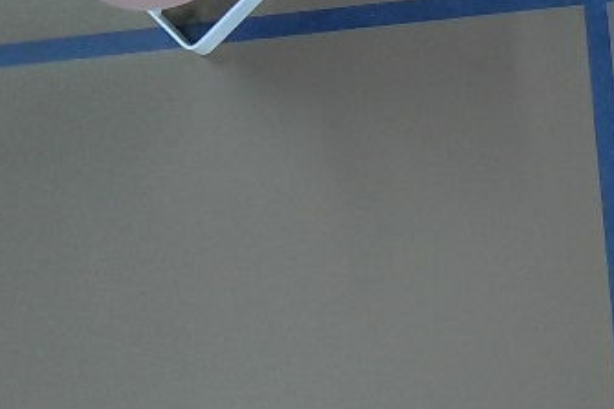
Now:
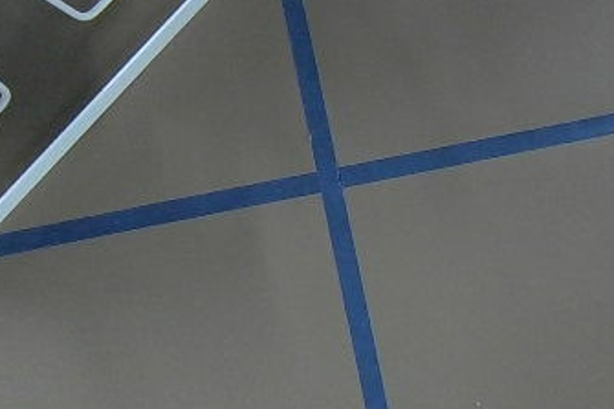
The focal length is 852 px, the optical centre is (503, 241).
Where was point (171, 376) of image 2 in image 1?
[413, 182]
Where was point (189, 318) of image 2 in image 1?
[436, 124]
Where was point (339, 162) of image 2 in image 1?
out of view
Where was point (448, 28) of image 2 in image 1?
out of view
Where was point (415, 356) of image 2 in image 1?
out of view
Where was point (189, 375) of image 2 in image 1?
[431, 182]
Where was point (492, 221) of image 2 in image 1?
out of view
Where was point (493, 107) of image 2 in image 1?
out of view
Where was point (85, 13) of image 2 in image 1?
out of view
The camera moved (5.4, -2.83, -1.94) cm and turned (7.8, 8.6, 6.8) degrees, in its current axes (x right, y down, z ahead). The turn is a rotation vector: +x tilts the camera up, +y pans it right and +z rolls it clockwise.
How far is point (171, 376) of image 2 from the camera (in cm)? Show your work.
Match in image 1: (413, 182)
Lens distortion: small
Corrected for the turn = (413, 182) rotated by (-7.8, -8.6, -6.8) degrees = (281, 317)
Parallax in x = 281 - 171 = 110 px
Pixels from centre = 281 - 503 = -222 px
Depth = (focal length · move right - pixels from centre · move ahead) / parallax = (852 · 5.4 - (-222) · (-1.94)) / 110 = (4600.8 - 430.68) / 110 = 4170.12 / 110 = 37.9 cm
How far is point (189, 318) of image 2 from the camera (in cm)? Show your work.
Match in image 1: (436, 124)
Lens distortion: small
Corrected for the turn = (436, 124) rotated by (-7.8, -8.6, -6.8) degrees = (299, 256)
Parallax in x = 299 - 189 = 110 px
Pixels from centre = 299 - 503 = -204 px
Depth = (focal length · move right - pixels from centre · move ahead) / parallax = (852 · 5.4 - (-204) · (-1.94)) / 110 = (4600.8 - 395.76) / 110 = 4205.04 / 110 = 38.2 cm
